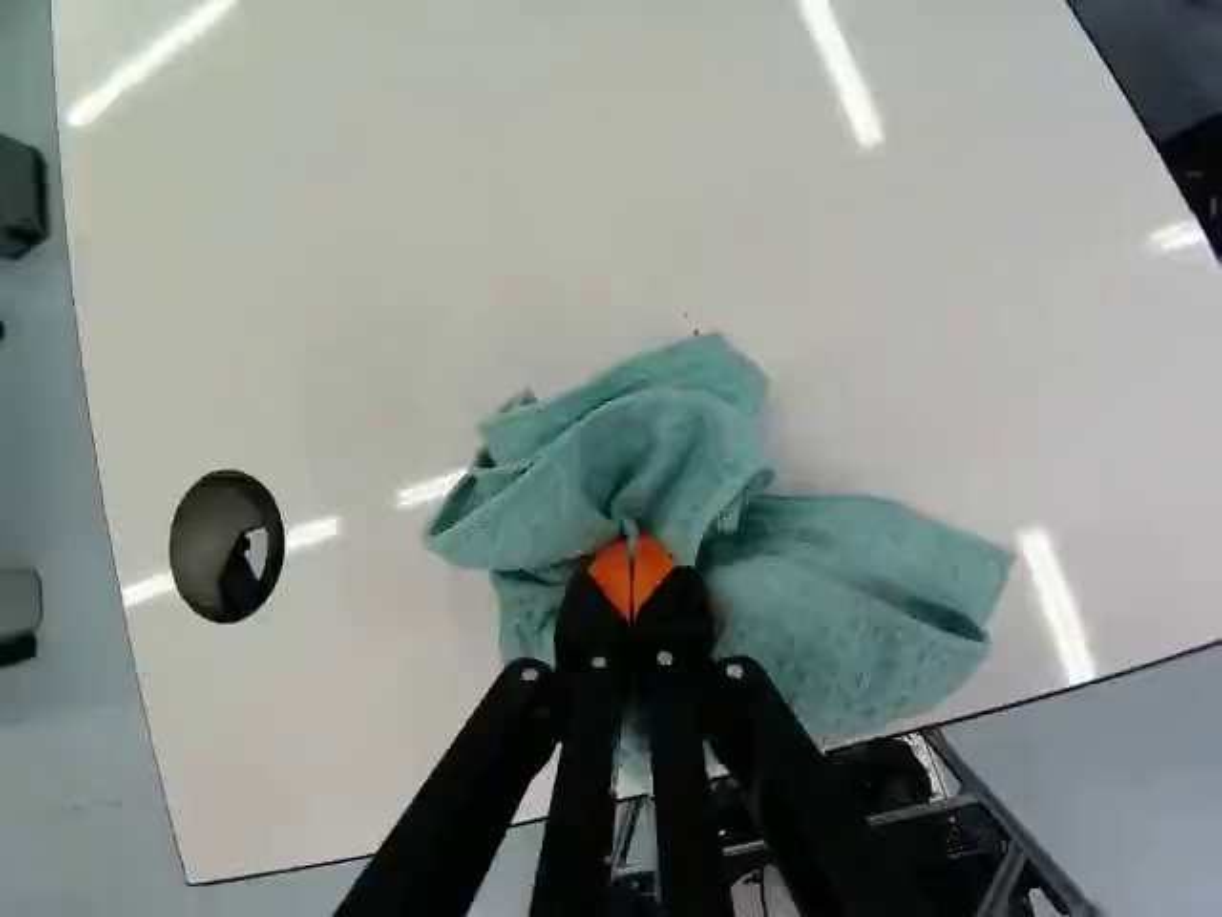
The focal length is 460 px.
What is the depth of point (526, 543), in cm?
16.4
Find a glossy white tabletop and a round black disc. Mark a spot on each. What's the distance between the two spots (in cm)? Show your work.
Glossy white tabletop: pixel (384, 249), depth: about 24.6 cm
Round black disc: pixel (224, 547), depth: about 25.4 cm
Gap in the image plane: about 18.9 cm
Depth gap = 25.4 - 24.6 = 0.8 cm
Distance = sqrt(gap in the image plane^2 + depth gap^2) = sqrt(18.9^2 + 0.8^2) = 18.9 cm
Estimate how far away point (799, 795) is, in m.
0.093
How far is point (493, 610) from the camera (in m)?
0.223
